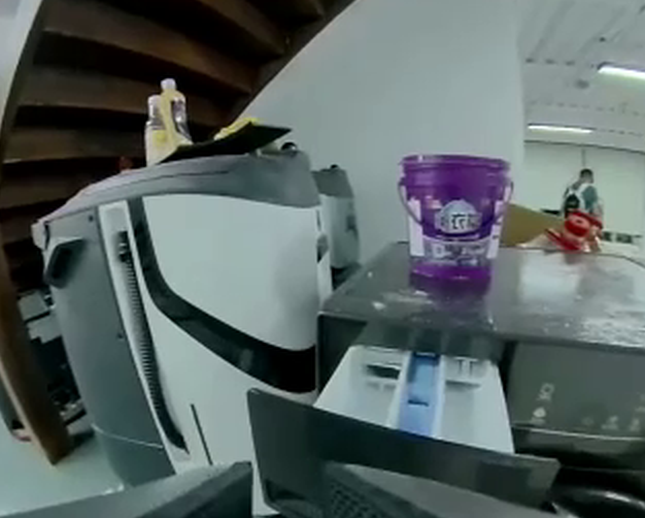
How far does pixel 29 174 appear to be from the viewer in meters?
1.089

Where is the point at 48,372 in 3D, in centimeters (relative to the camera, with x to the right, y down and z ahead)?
(-143.0, 53.7, 118.8)

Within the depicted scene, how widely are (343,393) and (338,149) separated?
1.603 meters

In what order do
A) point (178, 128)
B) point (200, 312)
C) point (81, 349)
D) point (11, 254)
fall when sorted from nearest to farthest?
point (200, 312), point (81, 349), point (178, 128), point (11, 254)

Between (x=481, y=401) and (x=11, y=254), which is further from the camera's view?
(x=11, y=254)

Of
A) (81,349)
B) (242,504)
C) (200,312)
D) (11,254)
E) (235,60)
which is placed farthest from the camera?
(235,60)

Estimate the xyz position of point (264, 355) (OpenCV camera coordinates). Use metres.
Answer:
(-0.109, 0.183, 0.564)

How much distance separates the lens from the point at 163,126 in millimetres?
728

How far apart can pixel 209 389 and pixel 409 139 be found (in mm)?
1522

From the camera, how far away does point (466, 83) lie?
147.6 centimetres

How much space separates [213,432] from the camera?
572mm

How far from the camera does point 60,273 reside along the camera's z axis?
1.877ft

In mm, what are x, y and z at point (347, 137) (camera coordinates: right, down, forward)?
(138, -659, 1685)

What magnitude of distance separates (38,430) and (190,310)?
1260mm

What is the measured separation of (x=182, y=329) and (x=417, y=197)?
0.467 metres

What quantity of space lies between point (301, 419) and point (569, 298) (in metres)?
0.369

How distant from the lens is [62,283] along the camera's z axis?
0.584 metres

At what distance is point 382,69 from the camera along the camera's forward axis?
5.161ft

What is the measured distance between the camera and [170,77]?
1.321 meters

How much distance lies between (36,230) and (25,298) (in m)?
1.005

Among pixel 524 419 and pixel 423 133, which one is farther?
pixel 423 133

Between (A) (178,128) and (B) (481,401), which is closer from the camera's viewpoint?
(B) (481,401)

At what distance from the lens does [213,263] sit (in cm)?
53.2
